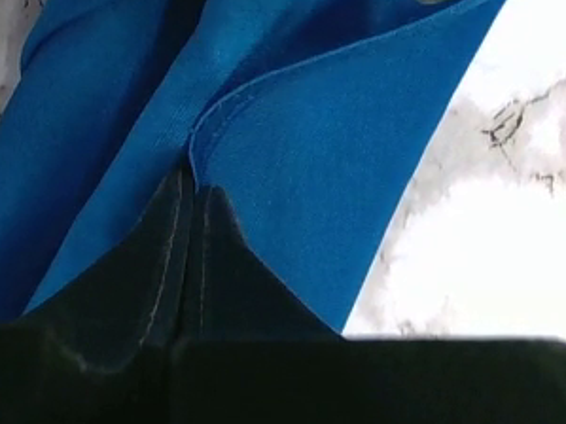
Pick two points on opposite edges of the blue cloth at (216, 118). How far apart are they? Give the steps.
Actual size ~ 8.8 cm
Edges: (30, 38), (398, 197)
Size in the image = sqrt((398 - 30)**2 + (197 - 38)**2) = 401 px
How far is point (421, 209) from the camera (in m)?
0.18
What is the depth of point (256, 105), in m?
0.15
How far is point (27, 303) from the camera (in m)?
0.15
